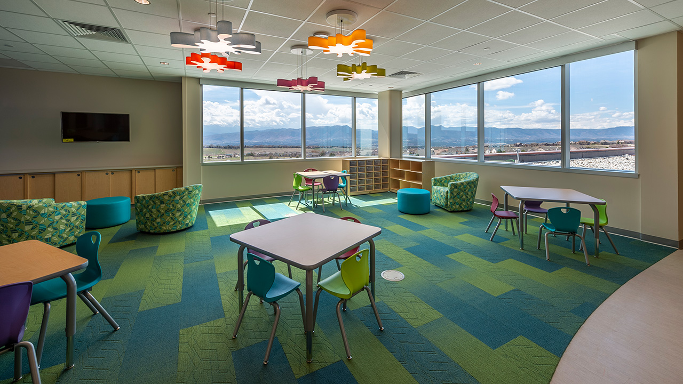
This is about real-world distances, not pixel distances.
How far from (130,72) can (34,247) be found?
6.35 m

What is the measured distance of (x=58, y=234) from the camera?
4.85m

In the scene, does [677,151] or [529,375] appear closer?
[529,375]

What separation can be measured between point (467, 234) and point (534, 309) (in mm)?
2527

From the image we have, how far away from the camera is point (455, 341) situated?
8.69 feet

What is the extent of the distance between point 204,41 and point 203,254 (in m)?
2.89

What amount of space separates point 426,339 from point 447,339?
0.18m

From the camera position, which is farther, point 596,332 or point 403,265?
point 403,265

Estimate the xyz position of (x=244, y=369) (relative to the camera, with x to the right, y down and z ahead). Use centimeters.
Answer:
(-71, 130, 232)

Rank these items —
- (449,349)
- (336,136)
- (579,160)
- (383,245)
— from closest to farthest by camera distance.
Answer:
1. (449,349)
2. (383,245)
3. (579,160)
4. (336,136)

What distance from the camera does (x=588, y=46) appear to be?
556 centimetres

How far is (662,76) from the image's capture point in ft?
15.9

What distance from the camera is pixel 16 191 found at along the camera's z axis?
692cm

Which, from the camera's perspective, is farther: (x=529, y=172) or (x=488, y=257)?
(x=529, y=172)

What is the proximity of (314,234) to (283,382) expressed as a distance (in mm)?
1219

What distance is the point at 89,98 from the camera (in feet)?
25.2

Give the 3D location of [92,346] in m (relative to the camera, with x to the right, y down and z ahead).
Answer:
(-2.02, 1.25, 2.58)

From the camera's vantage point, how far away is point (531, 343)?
2.62m

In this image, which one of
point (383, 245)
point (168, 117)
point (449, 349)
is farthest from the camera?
point (168, 117)

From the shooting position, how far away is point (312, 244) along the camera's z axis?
269 centimetres

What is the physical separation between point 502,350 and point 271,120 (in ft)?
27.0

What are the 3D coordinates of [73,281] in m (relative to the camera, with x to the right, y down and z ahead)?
(-1.88, 0.63, 2.24)

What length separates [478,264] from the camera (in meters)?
4.25
